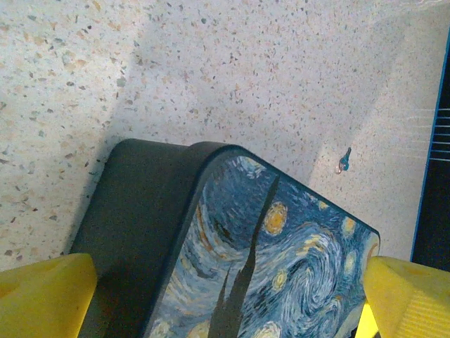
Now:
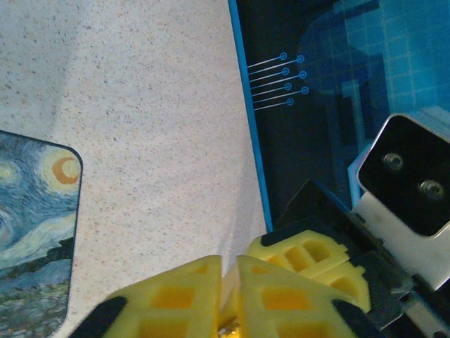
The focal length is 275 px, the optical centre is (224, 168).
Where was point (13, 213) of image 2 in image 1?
[342, 304]
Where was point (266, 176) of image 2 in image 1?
[420, 235]
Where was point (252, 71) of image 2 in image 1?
[444, 115]
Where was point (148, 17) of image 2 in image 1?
[392, 56]
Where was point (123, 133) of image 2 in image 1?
[347, 182]
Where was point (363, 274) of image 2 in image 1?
moved
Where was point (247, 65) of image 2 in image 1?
[440, 107]
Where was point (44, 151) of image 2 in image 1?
[369, 238]
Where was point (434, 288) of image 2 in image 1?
out of view
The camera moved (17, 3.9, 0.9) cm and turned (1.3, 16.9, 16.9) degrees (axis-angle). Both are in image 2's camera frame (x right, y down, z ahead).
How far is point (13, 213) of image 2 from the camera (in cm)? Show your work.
In image 1: (342, 304)
Lens distortion: small
Corrected for the turn = (342, 304) rotated by (-1.3, -16.9, -16.9) degrees = (288, 273)
Disparity in x = 288 - 13 = 275 px
Pixels from centre = 288 - 224 = 64 px
Depth = (focal length * move right - pixels from centre * move ahead) / disparity = (275 * 17 - 64 * 0.9) / 275 = (4675 - 57.6) / 275 = 4617.4 / 275 = 16.8 cm
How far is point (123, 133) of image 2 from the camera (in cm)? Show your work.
In image 1: (347, 182)
Lens distortion: small
Corrected for the turn = (347, 182) rotated by (-1.3, -16.9, -16.9) degrees = (260, 165)
Disparity in x = 260 - 123 = 137 px
Pixels from centre = 260 - 224 = 36 px
Depth = (focal length * move right - pixels from centre * move ahead) / disparity = (275 * 17 - 36 * 0.9) / 137 = (4675 - 32.4) / 137 = 4642.6 / 137 = 33.9 cm
